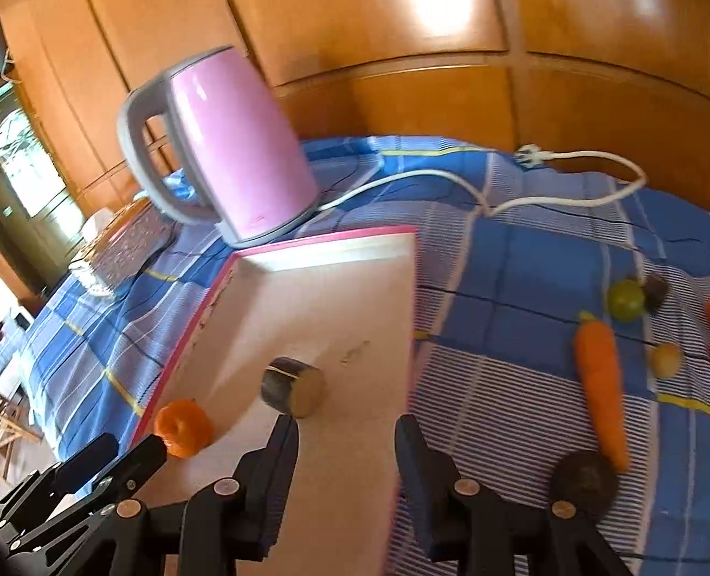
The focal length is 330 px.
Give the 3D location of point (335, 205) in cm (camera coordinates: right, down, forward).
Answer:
(-2.4, -10.2, 40.2)

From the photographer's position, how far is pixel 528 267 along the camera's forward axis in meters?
0.255

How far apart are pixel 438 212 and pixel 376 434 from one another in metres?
0.214

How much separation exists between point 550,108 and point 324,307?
376 mm

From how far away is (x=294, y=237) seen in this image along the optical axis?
1.174ft

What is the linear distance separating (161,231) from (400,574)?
57.7 centimetres

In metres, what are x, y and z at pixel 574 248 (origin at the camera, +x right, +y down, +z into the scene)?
(0.195, -0.042, 0.252)

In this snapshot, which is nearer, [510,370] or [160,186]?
[510,370]

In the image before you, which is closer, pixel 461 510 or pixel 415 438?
pixel 461 510

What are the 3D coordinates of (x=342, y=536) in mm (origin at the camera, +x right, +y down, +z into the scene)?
(-6, 128, 138)

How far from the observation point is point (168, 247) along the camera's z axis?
50.2 centimetres

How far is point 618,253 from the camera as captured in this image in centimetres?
23.6

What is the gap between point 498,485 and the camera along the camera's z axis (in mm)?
143

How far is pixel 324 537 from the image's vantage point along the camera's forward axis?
13.9 cm

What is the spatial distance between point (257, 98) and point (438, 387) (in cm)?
33.1

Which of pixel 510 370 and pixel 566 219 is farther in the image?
pixel 566 219

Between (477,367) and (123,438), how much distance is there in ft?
0.976

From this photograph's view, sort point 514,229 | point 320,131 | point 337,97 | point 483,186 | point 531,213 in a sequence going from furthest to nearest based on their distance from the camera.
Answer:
point 320,131
point 337,97
point 483,186
point 531,213
point 514,229

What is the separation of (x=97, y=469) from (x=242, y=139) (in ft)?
1.063

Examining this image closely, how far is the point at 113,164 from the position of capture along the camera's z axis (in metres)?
0.786

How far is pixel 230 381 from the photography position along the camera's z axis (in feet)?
0.783

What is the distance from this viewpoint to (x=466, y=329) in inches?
8.96

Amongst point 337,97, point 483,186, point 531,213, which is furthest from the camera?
point 337,97
